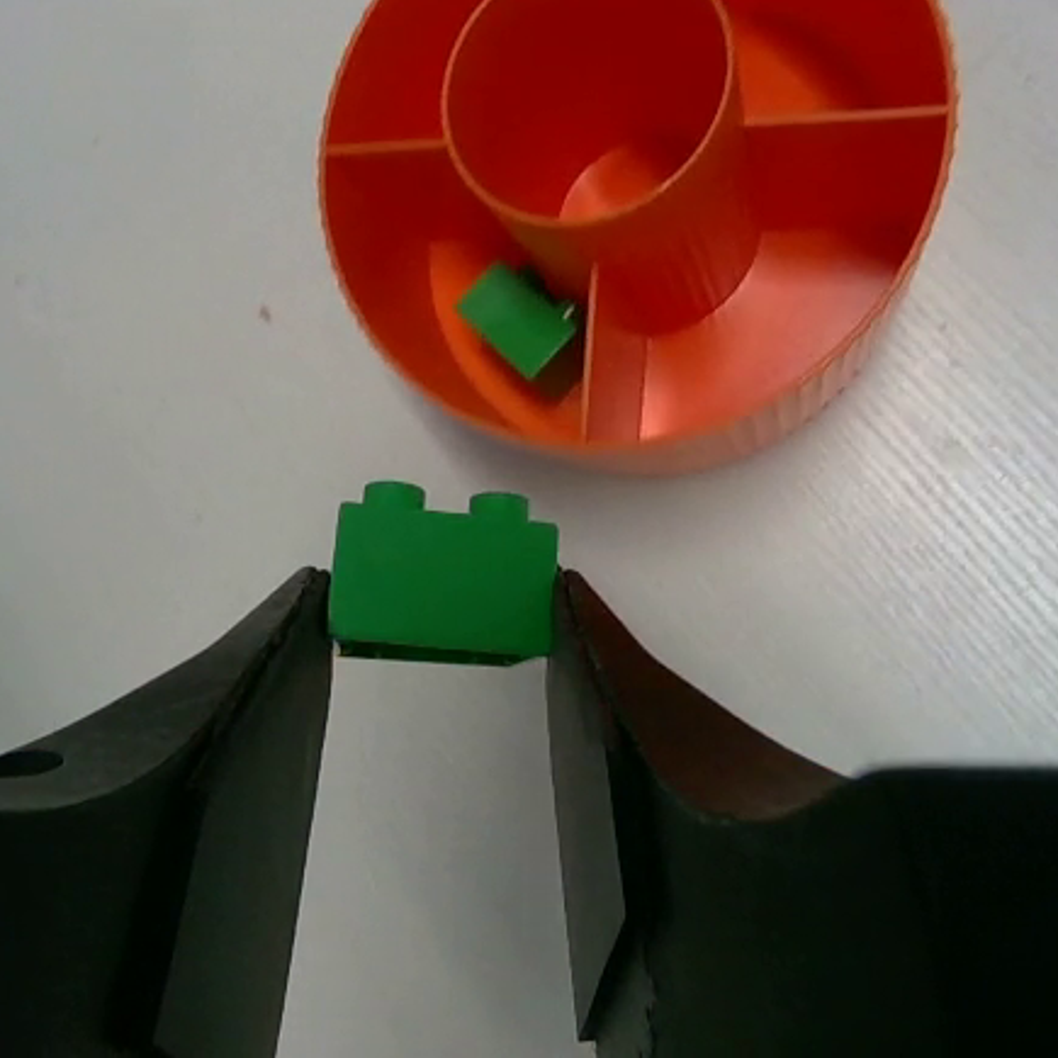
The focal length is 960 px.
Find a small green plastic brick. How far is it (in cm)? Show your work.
Position in the image: (429, 584)
Opposite edges: (334, 564), (553, 582)
Apparent span = sqrt((553 - 334)^2 + (582 - 564)^2) = 220 px
Actual span: about 3.1 cm
Distance = focal length * actual span / apparent span = 960 * 3.1 / 220 = 13.5 cm
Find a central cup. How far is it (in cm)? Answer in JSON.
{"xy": [592, 91], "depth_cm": 25.2}
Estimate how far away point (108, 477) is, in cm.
37.3
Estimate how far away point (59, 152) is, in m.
0.395
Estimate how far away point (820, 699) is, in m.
0.282
